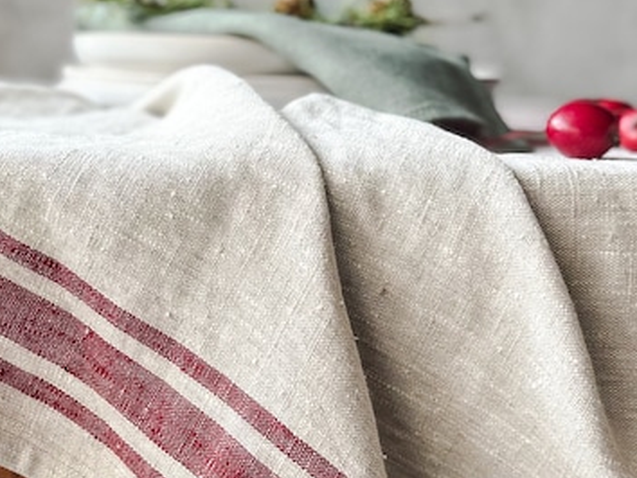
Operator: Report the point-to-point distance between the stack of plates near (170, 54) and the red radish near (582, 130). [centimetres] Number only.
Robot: 26.4
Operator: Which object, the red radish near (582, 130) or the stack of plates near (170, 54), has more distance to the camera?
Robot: stack of plates
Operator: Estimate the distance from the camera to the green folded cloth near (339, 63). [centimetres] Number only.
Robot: 94.4
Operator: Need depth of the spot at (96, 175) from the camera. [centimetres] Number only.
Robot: 72.3
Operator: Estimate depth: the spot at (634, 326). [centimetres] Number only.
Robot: 74.7
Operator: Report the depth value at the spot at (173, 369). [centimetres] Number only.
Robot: 72.2
